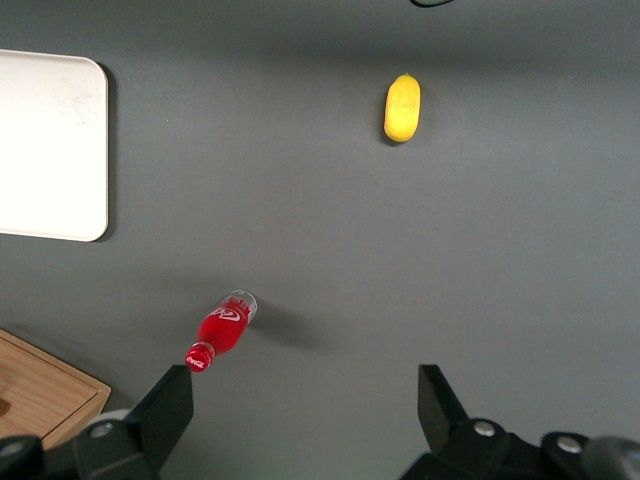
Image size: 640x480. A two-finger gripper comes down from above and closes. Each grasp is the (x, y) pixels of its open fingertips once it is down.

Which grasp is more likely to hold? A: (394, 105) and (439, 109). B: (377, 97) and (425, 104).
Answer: B

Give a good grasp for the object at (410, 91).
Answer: [[377, 109], [422, 111]]

